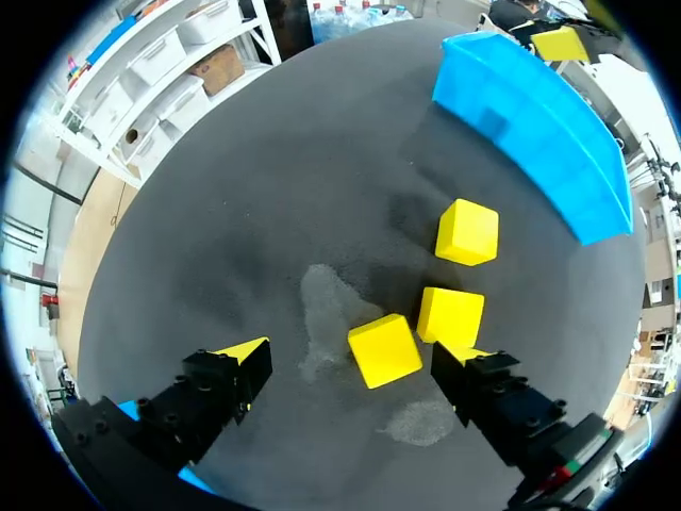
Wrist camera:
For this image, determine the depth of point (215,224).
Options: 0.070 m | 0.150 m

0.150 m

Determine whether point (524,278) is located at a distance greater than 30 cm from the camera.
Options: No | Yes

No

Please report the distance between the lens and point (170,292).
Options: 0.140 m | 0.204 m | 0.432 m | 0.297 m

0.140 m

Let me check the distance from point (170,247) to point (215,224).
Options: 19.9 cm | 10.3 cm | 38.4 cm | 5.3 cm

5.3 cm

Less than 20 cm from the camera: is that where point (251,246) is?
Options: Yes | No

Yes

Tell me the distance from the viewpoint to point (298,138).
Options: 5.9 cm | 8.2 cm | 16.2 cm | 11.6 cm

16.2 cm

